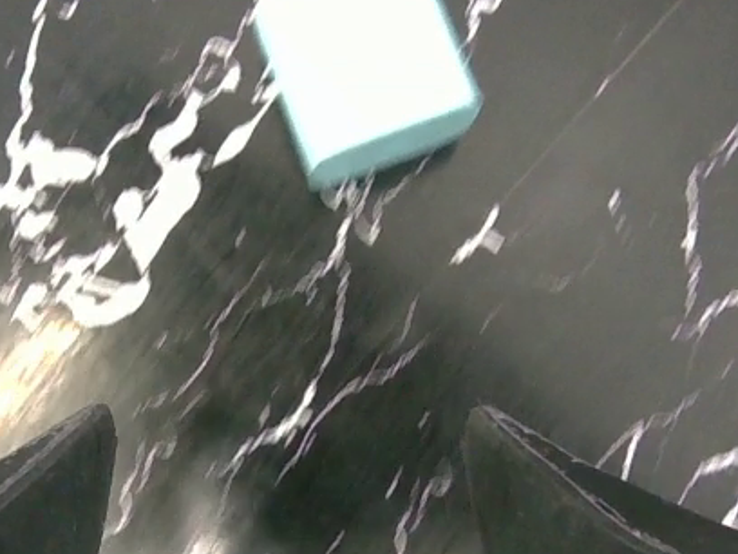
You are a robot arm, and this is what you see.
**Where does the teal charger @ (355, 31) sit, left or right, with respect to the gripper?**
Right

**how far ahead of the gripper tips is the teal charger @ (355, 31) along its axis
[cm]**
Roughly 7.5 centimetres

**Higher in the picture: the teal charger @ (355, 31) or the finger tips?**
The teal charger @ (355, 31)

